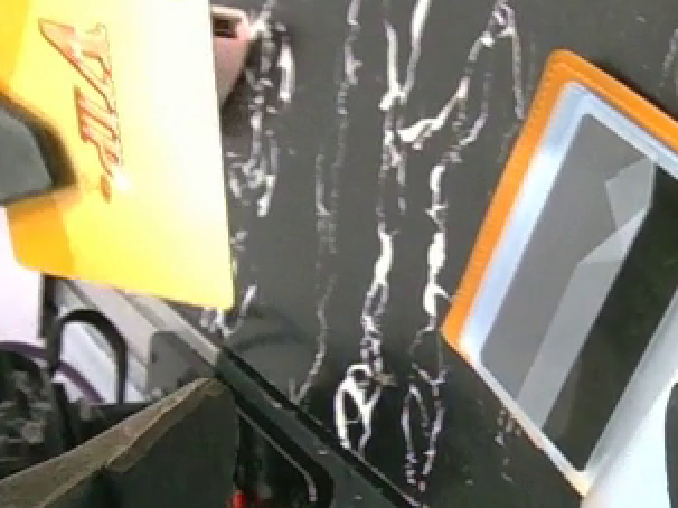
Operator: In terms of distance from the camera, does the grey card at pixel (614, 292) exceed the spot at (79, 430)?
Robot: No.
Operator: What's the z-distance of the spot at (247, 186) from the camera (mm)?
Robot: 474 mm.
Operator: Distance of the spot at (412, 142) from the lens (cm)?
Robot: 35.1 cm.
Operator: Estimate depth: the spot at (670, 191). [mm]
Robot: 232 mm.
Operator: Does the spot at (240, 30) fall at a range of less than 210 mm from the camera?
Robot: No.
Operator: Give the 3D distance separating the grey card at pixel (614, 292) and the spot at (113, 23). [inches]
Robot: 5.6 in.
